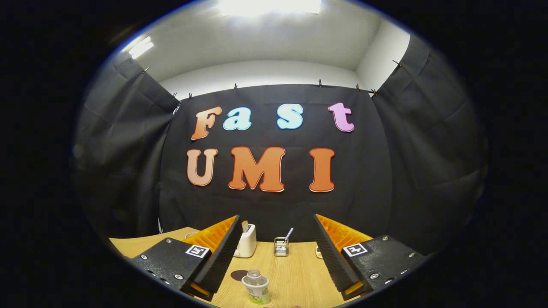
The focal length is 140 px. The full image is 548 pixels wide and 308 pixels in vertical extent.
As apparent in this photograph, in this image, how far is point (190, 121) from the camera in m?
1.088

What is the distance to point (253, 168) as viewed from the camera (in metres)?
0.813

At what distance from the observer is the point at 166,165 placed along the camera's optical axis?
0.937 metres

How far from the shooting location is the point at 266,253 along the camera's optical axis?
525 mm

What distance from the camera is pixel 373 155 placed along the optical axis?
2.549 ft

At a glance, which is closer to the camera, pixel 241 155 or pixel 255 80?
pixel 241 155

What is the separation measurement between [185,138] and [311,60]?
243.6 cm

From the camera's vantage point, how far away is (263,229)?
2.347 feet

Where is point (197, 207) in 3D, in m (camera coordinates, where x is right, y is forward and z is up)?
(-0.556, 0.813, -0.382)

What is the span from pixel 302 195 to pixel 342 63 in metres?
2.707

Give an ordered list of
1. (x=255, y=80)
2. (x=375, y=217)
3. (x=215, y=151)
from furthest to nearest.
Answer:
(x=255, y=80) > (x=215, y=151) > (x=375, y=217)

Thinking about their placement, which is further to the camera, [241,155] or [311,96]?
[311,96]

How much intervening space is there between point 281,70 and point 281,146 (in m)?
1.758

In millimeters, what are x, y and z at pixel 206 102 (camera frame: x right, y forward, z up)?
(-702, 1161, 645)

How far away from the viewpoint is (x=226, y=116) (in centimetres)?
102.1

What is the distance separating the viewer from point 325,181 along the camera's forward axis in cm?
76.1

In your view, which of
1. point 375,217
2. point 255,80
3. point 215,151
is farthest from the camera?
point 255,80

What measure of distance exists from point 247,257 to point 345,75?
9.221 ft

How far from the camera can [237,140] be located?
910mm

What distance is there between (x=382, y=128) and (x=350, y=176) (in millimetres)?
543

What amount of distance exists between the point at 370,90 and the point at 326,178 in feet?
4.096

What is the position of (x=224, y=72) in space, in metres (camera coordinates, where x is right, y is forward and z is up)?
(-0.887, 1.777, 1.671)

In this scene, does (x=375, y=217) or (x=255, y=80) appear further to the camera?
(x=255, y=80)
